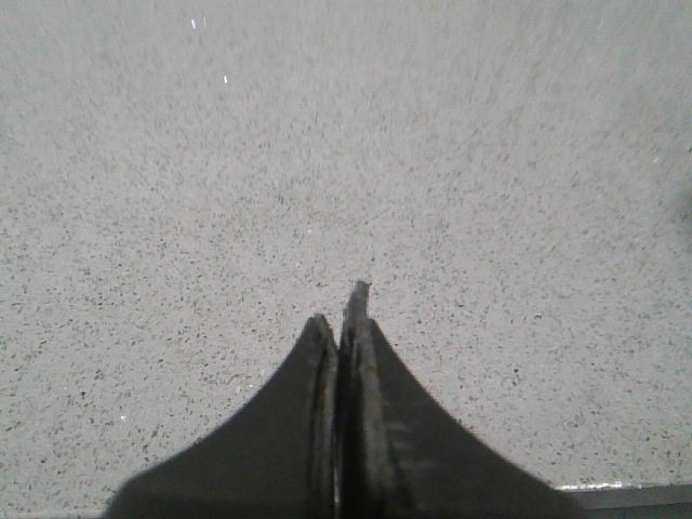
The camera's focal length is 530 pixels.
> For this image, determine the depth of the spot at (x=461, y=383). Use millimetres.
299 millimetres
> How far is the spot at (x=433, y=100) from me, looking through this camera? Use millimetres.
472 millimetres
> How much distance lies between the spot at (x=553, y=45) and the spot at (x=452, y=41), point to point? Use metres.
0.099 metres
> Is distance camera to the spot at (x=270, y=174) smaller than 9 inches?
no
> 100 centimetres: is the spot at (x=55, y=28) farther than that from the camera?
no
